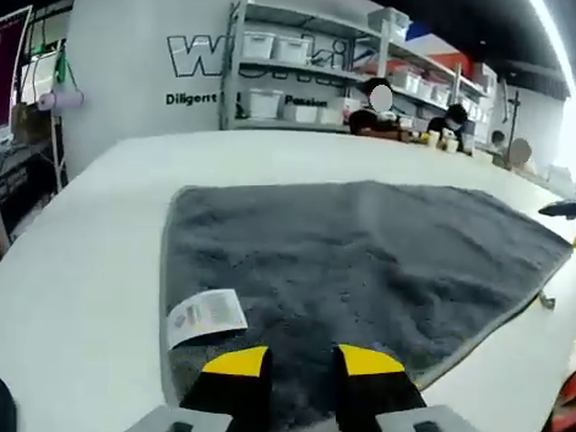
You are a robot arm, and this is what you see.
Check whether the distance from the camera to pixel column 321, row 106 exceeds 600 cm.
(1) No (2) Yes
Answer:
1
Is the distance from the camera to pixel column 341, row 43 greater than the distance to pixel column 411, row 212?
(1) No (2) Yes
Answer:
2
Determine the distance from pixel column 321, row 106 to pixel column 266, row 215.
(1) 596 cm (2) 300 cm
Answer:
2
